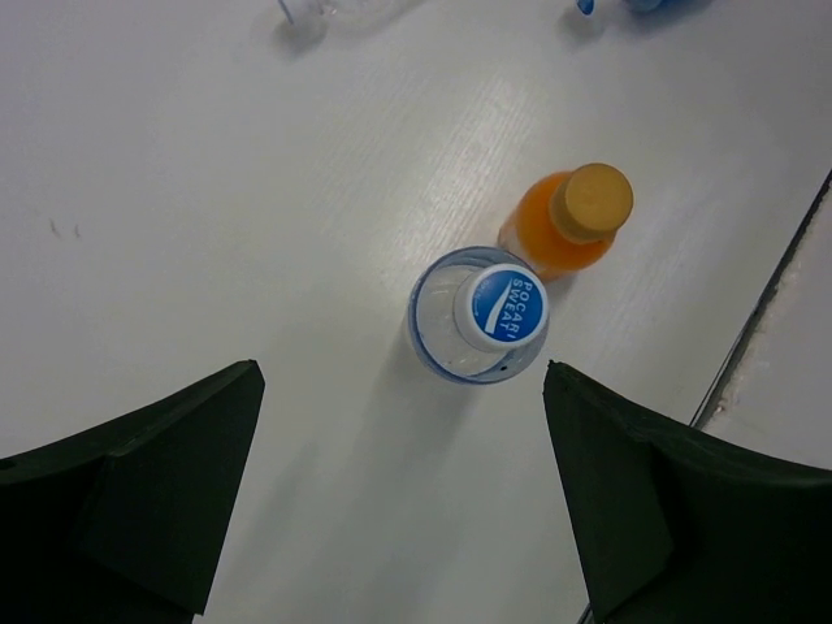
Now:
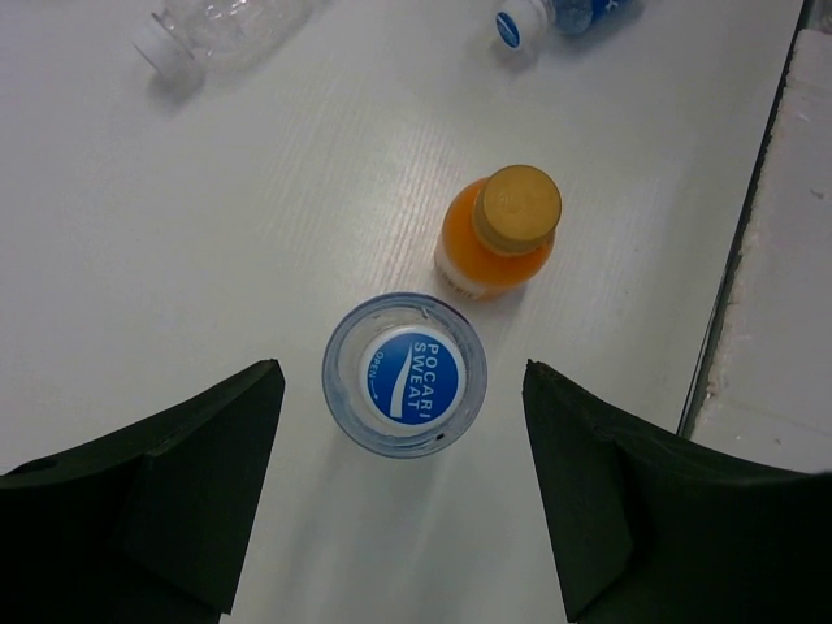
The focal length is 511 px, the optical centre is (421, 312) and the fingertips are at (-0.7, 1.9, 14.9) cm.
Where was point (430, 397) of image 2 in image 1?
[518, 322]
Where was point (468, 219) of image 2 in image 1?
[546, 201]
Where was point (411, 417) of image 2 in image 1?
[500, 335]
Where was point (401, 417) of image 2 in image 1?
[493, 332]
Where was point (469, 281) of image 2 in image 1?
[531, 258]
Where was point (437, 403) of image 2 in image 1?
[522, 328]
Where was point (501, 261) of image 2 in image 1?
[566, 246]
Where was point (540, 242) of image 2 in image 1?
[603, 235]
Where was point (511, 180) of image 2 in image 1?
[595, 175]
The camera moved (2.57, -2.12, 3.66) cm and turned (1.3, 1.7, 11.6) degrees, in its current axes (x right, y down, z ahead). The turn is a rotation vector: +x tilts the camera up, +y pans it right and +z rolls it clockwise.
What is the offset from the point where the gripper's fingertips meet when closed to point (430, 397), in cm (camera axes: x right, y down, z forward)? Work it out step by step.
Match in image 1: (518, 322)
Lens distortion: small
Without the rotation = (518, 322) rotated by (-1.3, -1.7, -11.6) degrees = (504, 315)
Shift in y = 315 − 397 = -82 px
Pixels from centre = 315 − 312 = 3 px
Depth = (focal length × move down − pixels from centre × move ahead) ÷ shift = (511 × (-2.12) − 3 × 3.66) ÷ (-82) = (-1083.32 − 10.98) ÷ (-82) = -1094.3 ÷ (-82) = 13.3 cm
Right of the camera = (x − centre x) × depth ÷ focal length = (430 − 421) × 13.3 ÷ 511 = 0.2 cm
Down from the camera = (y − centre y) × depth ÷ focal length = (397 − 312) × 13.3 ÷ 511 = 2.2 cm
Offset = (right, down, depth) − fingertips = (0.2, 2.2, 13.3) − (-0.7, 1.9, 14.9) = (0.9, 0.3, -1.6) cm
Between the fingers? maybe
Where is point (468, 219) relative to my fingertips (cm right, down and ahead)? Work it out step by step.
Match in image 1: (546, 201)
Lens distortion: small
Without the rotation = (546, 201) rotated by (-1.3, -1.7, -11.6) degrees = (506, 193)
Shift in x = 506 − 468 = 38 px
Pixels from centre = 506 − 421 = 85 px
Depth = (focal length × move right − pixels from centre × move ahead) ÷ shift = (511 × 2.57 − 85 × 3.66) ÷ 38 = (1313.27 − 311.1) ÷ 38 = 1002.17 ÷ 38 = 26.4 cm
Right of the camera = (x − centre x) × depth ÷ focal length = (468 − 421) × 26.4 ÷ 511 = 2.4 cm
Down from the camera = (y − centre y) × depth ÷ focal length = (219 − 312) × 26.4 ÷ 511 = -4.8 cm
Offset = (right, down, depth) − fingertips = (2.4, -4.8, 26.4) − (-0.7, 1.9, 14.9) = (3.1, -6.7, 11.5) cm
Between the fingers? no
